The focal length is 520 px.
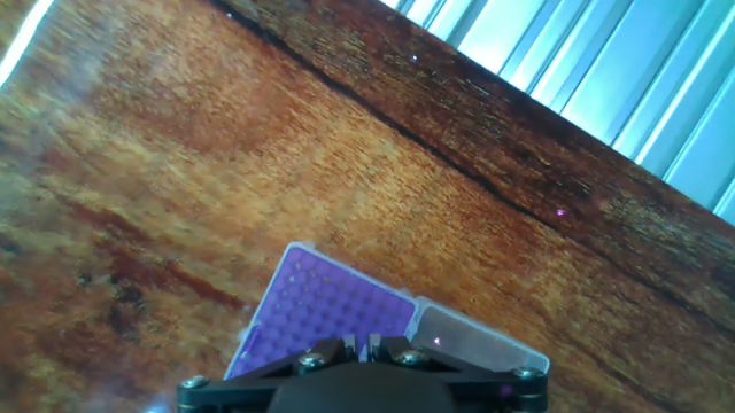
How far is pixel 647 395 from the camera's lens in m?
0.289

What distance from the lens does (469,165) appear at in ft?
0.948

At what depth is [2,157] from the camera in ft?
0.929
